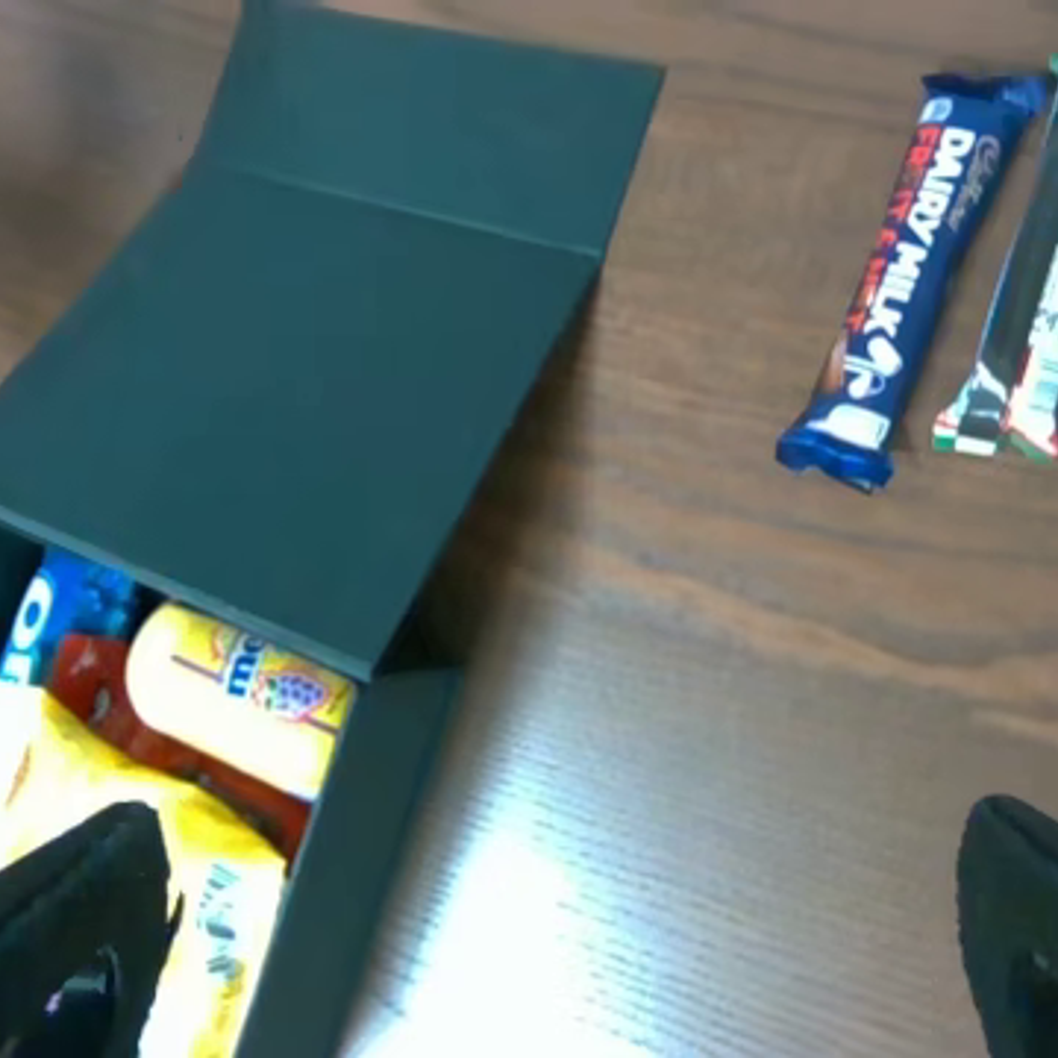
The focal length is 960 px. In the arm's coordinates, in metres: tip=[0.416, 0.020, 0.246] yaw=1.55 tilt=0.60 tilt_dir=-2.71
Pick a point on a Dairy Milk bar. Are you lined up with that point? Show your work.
Dairy Milk bar: at (909, 271)
Spot straight below the gripper: (758, 696)
Gap right in the image ~ 0.054 m
Gap up in the image ~ 0.141 m
Image right, in the arm's axes = (cos(yaw), sin(yaw)) = (cos(1.55), sin(1.55)) = (0.021, 1.000)
Image up, in the arm's axes = (-sin(yaw), cos(yaw)) = (-1.000, 0.021)
Move = gap right * image right + gap up * image up = 0.054 * (0.021, 1.000) + 0.141 * (-1.000, 0.021) = (-0.140, 0.057) m
New position = tip + move = (0.416, 0.020) + (-0.140, 0.057) = (0.276, 0.077) m
Distance to move = sqrt((-0.140)**2 + 0.057**2) = 0.151 m
Lined up (within 0.02 m)? 0.151 >= 0.02, so no
